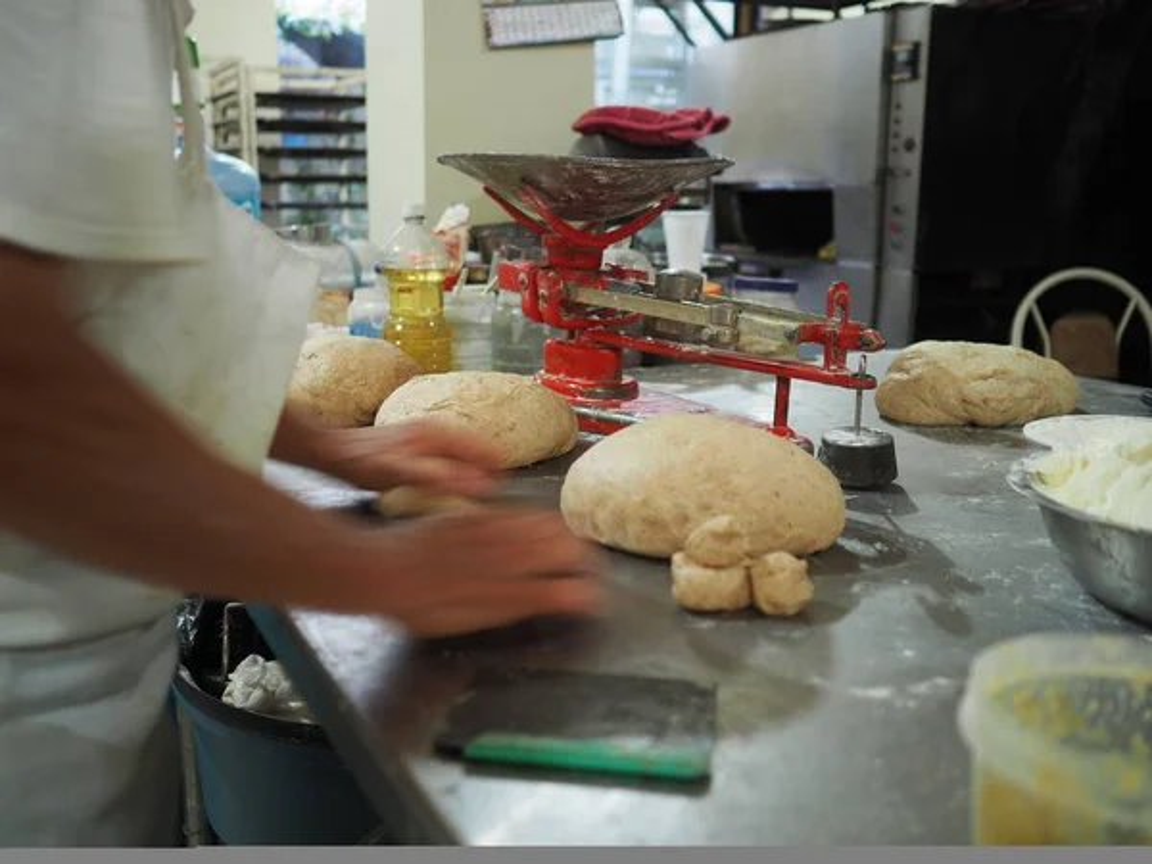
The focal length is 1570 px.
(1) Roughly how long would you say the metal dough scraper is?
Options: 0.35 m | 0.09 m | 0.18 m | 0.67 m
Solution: 0.18 m
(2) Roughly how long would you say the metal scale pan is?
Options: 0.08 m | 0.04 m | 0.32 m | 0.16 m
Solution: 0.32 m
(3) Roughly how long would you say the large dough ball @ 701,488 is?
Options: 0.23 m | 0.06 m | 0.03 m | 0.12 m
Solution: 0.23 m
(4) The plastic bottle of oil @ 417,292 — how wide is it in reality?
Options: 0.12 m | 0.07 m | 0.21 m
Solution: 0.07 m
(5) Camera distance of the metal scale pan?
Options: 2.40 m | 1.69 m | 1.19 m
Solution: 1.69 m
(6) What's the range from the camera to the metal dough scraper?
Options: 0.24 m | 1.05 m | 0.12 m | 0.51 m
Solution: 1.05 m
